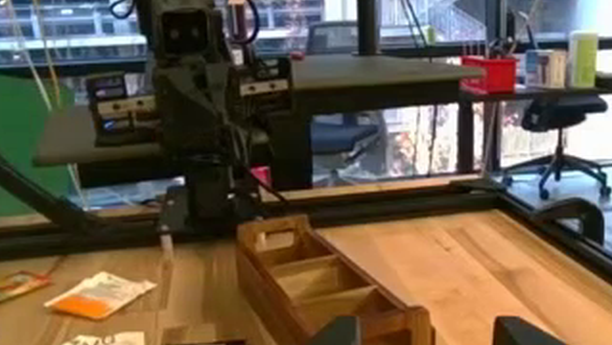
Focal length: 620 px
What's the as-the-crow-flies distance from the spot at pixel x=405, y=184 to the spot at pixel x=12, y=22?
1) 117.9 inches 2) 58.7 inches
1
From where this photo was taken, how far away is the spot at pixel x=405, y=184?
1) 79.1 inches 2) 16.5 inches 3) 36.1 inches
3
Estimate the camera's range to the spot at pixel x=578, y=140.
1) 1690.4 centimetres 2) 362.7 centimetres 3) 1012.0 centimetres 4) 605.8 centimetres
2
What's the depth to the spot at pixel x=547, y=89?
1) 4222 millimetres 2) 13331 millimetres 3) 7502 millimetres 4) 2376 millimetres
4
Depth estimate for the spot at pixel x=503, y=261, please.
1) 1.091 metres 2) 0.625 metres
2
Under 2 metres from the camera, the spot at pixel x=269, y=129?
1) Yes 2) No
1
